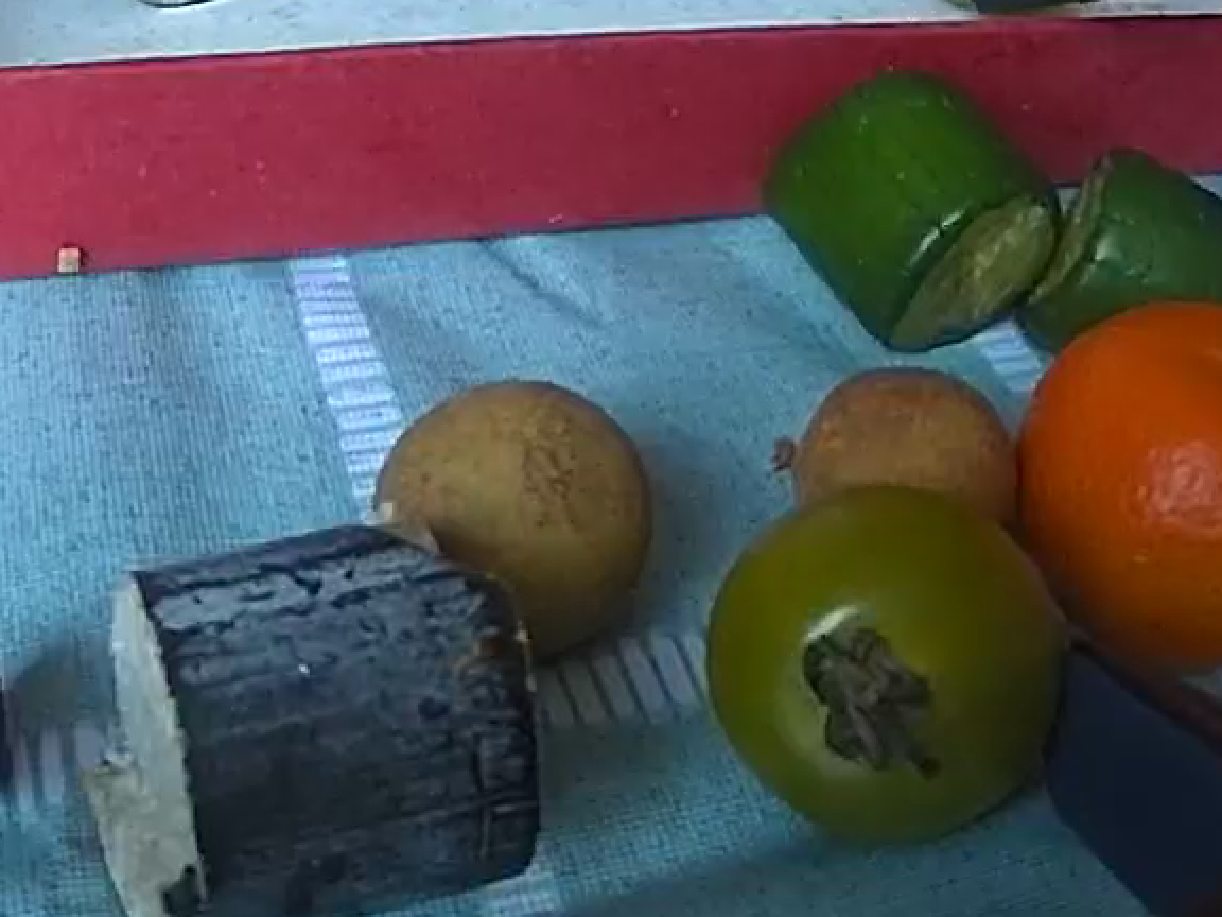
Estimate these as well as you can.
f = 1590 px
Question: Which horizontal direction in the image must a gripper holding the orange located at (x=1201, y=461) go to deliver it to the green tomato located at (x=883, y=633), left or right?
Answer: Left.

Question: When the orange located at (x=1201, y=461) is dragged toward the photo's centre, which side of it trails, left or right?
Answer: Right.

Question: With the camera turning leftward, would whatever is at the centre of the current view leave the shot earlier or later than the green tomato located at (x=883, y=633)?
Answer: Later.

